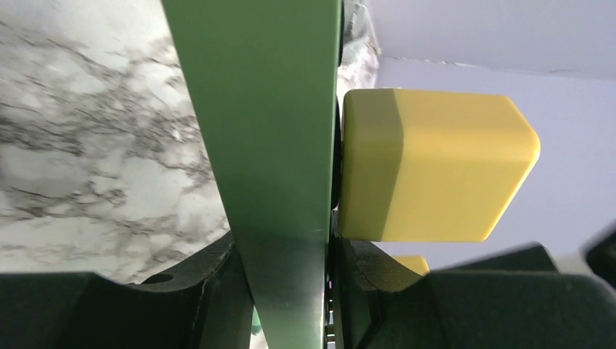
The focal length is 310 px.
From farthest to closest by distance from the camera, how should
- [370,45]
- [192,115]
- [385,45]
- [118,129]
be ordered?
[385,45] → [370,45] → [192,115] → [118,129]

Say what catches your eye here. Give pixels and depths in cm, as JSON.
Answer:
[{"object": "strip", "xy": [269, 146], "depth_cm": 7.0}, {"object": "yellow plug", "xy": [436, 163], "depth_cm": 7.5}]

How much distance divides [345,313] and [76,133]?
0.160 metres

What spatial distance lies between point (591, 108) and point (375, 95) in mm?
869

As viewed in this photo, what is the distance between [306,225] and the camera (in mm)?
87

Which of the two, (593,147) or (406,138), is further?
(593,147)

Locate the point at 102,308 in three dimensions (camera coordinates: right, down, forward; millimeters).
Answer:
(-24, 15, 35)

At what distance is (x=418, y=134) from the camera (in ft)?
0.239

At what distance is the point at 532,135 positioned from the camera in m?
0.074

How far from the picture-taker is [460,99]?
0.275 feet

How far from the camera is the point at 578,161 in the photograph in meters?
0.694

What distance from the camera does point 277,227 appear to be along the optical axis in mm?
88

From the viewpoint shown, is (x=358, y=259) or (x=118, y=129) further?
(x=118, y=129)

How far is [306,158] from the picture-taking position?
7.2 centimetres

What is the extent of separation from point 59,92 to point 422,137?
167mm

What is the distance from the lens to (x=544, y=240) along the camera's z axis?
709 millimetres

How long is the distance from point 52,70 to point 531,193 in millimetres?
861

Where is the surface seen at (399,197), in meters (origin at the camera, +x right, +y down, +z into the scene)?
(0.023, 0.005, 0.083)
